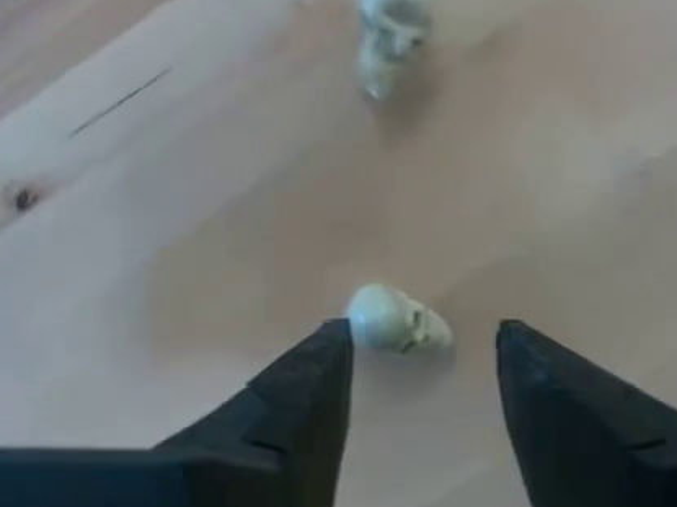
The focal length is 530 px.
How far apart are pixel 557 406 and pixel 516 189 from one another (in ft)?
0.19

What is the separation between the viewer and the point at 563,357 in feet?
0.27

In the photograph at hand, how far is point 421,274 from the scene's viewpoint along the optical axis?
12.3cm

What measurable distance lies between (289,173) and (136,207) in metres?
0.04

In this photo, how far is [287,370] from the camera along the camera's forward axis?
8.0 cm

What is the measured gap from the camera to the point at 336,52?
11.6 centimetres

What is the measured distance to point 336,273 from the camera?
0.406 ft

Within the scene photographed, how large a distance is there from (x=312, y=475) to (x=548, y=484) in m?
0.04

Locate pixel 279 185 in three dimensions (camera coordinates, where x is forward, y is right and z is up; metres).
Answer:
(0.121, -0.013, 0.015)

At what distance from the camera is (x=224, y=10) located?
0.12 metres

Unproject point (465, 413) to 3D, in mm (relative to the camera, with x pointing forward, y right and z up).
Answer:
(128, 31, -39)

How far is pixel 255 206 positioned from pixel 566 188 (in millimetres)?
72

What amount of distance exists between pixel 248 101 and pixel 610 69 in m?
0.08

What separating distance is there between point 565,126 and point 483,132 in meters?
0.02

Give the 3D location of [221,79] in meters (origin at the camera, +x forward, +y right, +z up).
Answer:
(0.118, -0.025, 0.038)

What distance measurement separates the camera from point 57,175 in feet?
0.40

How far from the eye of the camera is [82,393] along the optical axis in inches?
5.17

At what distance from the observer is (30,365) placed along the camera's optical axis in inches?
5.15
